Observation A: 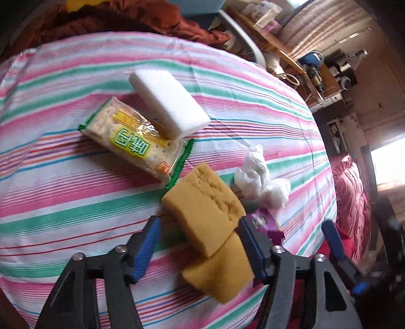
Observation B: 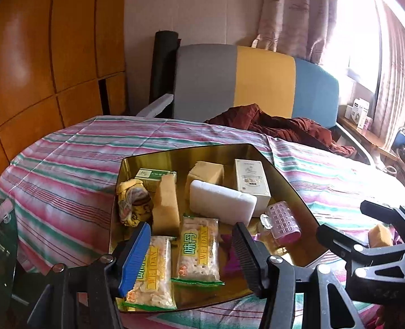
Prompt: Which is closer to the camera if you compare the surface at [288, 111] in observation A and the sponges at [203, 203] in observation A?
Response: the sponges at [203, 203] in observation A

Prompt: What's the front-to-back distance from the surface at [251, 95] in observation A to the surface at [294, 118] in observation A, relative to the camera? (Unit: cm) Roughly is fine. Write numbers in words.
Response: nine centimetres

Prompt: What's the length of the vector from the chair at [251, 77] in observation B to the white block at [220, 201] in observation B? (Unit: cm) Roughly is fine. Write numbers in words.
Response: ninety-four centimetres

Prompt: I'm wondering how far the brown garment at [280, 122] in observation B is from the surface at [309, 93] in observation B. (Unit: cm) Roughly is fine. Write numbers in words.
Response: fifty-three centimetres

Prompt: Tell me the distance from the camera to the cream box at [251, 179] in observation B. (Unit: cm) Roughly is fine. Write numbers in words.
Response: twenty-seven centimetres

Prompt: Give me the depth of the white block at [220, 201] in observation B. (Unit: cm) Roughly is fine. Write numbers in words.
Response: twenty-four centimetres

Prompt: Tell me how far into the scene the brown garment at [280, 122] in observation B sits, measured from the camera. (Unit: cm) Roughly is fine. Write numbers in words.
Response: sixty-six centimetres

